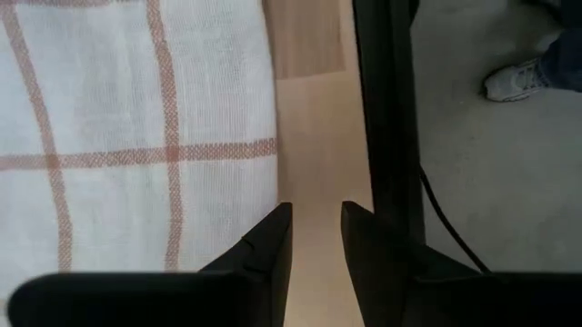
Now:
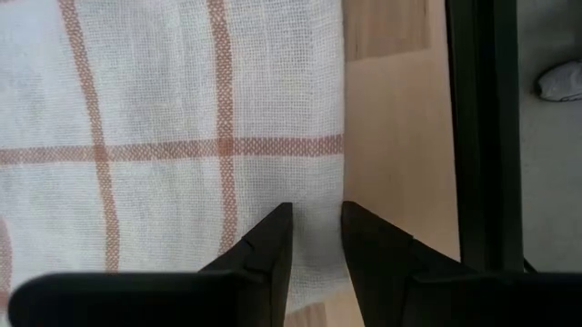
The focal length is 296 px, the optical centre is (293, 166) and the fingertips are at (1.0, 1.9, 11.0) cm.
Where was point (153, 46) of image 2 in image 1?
[100, 64]
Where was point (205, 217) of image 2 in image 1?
[154, 218]
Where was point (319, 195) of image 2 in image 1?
[255, 194]
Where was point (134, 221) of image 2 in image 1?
[86, 224]
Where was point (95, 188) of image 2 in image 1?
[47, 194]
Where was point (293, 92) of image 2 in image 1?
[230, 104]
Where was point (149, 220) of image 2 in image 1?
[101, 223]
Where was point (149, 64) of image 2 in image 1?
[97, 80]
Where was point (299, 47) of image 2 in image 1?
[233, 65]
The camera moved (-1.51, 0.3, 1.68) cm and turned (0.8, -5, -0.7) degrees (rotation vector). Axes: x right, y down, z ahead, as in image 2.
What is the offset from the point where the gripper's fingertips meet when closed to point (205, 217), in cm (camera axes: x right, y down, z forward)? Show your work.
Match in image 1: (154, 218)
Lens distortion: small
Without the rotation = (154, 218) rotated by (-0.8, 5, 0.7) degrees = (183, 219)
Disparity in x = 183 - 205 = -22 px
Pixels from centre = 183 - 293 = -110 px
Depth = (focal length * move right - pixels from centre * move ahead) / disparity = (296 * (-1.51) - (-110) * 1.68) / (-22) = (-446.96 - (-184.8)) / (-22) = -262.16 / (-22) = 11.9 cm
Right of the camera = (x - centre x) * depth / focal length = (205 - 293) * 11.9 / 296 = -3.5 cm
Down from the camera = (y - centre y) * depth / focal length = (217 - 166) * 11.9 / 296 = 2.1 cm
Offset = (right, down, depth) - fingertips = (-3.5, 2.1, 11.9) - (1.0, 1.9, 11.0) = (-4.5, 0.2, 0.9) cm
Between the fingers? maybe
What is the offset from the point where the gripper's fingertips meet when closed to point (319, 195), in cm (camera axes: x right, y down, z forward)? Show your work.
Match in image 1: (255, 194)
Lens distortion: small
Without the rotation = (255, 194) rotated by (-0.8, 5, 0.7) degrees = (281, 198)
Disparity in x = 281 - 319 = -38 px
Pixels from centre = 281 - 293 = -12 px
Depth = (focal length * move right - pixels from centre * move ahead) / disparity = (296 * (-1.51) - (-12) * 1.68) / (-38) = (-446.96 - (-20.16)) / (-38) = -426.8 / (-38) = 11.2 cm
Right of the camera = (x - centre x) * depth / focal length = (319 - 293) * 11.2 / 296 = 1.0 cm
Down from the camera = (y - centre y) * depth / focal length = (195 - 166) * 11.2 / 296 = 1.1 cm
Offset = (right, down, depth) - fingertips = (1.0, 1.1, 11.2) - (1.0, 1.9, 11.0) = (0.0, -0.8, 0.2) cm
Between the fingers? yes
